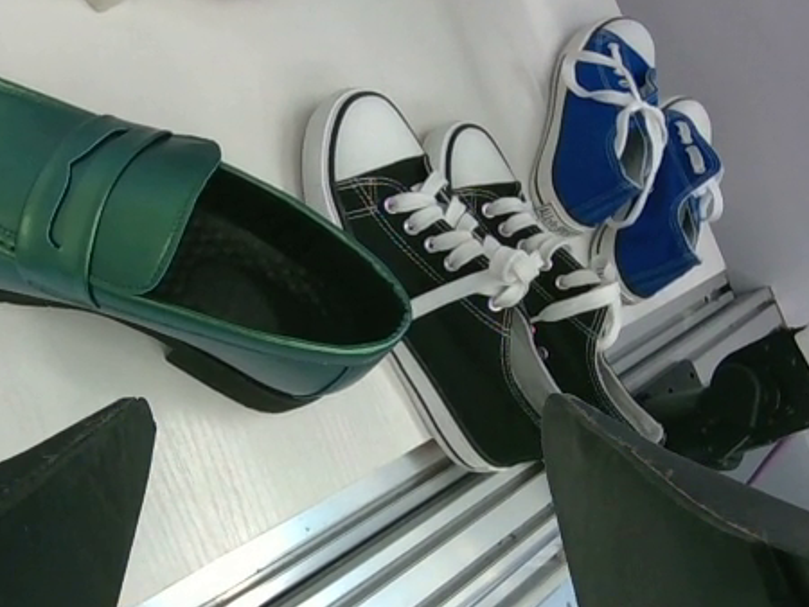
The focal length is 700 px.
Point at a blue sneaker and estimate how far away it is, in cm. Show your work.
Position in the image: (604, 139)
Endpoints: (548, 116), (664, 141)
Apparent span = √((664 − 548)² + (141 − 116)²) = 119 px
True span ≈ 9.2 cm
Distance from the camera = focal length × true span ÷ apparent span = 700 × 9.2 ÷ 119 = 54.1 cm
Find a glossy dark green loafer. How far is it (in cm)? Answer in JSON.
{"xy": [13, 196], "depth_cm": 27.3}
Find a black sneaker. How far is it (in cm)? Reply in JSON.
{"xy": [572, 304], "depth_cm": 42.8}
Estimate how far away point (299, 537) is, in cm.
38.2
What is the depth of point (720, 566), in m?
0.077
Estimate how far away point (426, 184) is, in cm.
41.6
